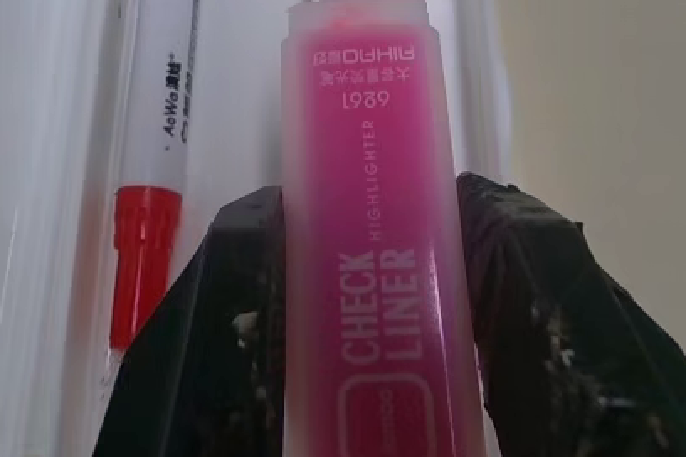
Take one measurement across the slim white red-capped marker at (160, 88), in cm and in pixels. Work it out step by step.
Physical size ≈ 1.4 cm
Edge pixels: (129, 85), (191, 91)
Apparent size = √((191 - 129)² + (91 - 85)²) = 62 px
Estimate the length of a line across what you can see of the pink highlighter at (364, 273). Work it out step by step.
Physical size ≈ 2.3 cm
Edge pixels: (288, 273), (463, 273)
Apparent size = 463 - 288 = 175 px
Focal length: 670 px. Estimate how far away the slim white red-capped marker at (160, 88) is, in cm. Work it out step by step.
Distance = focal length × physical size / apparent size = 670 × 1.4 / 62 = 15.1 cm
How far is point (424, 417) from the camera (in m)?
0.08
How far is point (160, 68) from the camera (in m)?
0.15
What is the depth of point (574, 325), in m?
0.07
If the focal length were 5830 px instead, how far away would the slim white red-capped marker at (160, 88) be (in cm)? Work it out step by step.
Distance = focal length × physical size / apparent size = 5830 × 1.4 / 62 = 131.6 cm
